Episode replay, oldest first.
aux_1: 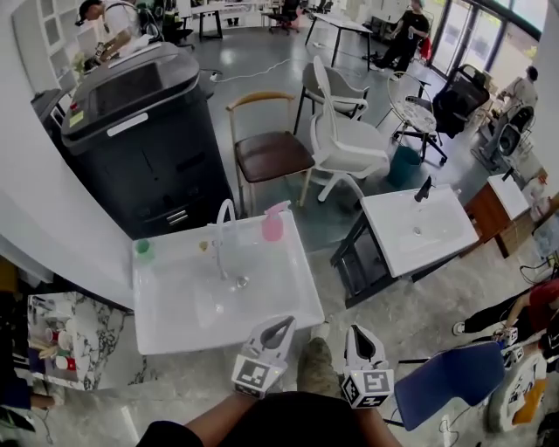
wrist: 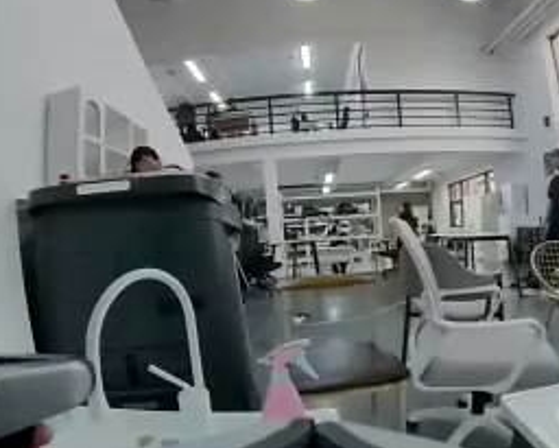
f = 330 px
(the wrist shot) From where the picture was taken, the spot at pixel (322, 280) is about 1.25 m away.
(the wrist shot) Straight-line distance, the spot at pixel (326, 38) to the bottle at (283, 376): 6.41 m.
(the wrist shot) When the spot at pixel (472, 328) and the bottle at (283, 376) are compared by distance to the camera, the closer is the bottle at (283, 376).
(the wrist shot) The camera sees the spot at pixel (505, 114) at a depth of 5.57 m.
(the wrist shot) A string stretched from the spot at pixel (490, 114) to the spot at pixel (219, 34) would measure 5.35 m.
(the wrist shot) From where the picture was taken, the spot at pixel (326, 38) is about 5.70 m away.
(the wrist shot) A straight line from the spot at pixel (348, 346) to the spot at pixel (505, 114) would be 6.62 m long.
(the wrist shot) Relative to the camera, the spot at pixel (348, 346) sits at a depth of 1.19 m.
